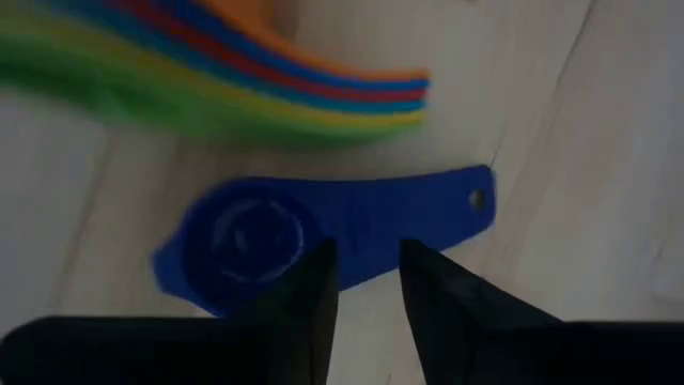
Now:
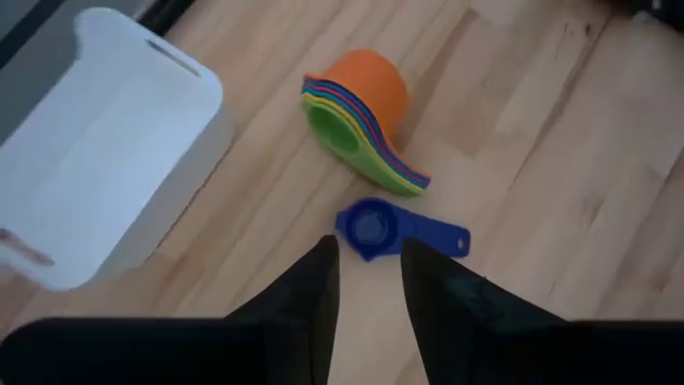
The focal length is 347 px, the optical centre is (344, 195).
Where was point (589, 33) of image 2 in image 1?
out of view
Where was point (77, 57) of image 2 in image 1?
out of view
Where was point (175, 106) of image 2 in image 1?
out of view
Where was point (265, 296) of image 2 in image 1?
on the gripper
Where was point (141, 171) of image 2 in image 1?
out of view
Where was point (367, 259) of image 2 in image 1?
hidden
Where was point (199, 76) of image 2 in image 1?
out of view
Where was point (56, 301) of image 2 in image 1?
out of view
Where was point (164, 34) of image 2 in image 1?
out of view
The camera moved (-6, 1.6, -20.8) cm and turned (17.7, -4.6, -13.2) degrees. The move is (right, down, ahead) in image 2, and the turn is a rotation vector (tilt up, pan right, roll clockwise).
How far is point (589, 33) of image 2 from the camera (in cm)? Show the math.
In image 1: out of view, so can't triangulate
Depth by eye ≈ 39.1 cm
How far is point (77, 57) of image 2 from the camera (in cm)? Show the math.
In image 1: out of view, so can't triangulate
Depth by eye ≈ 29.2 cm
